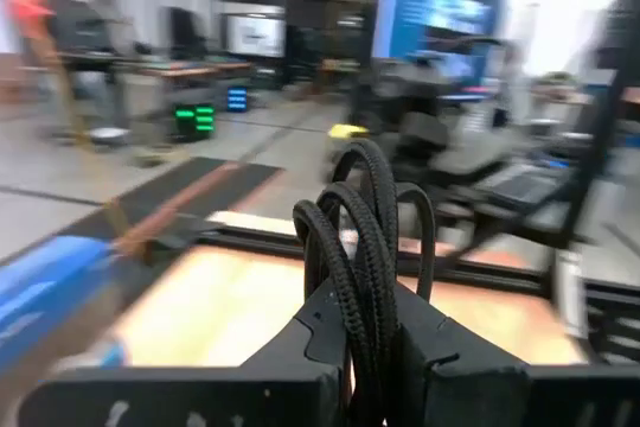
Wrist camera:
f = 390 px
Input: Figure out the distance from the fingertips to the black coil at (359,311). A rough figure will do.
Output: 3 cm.
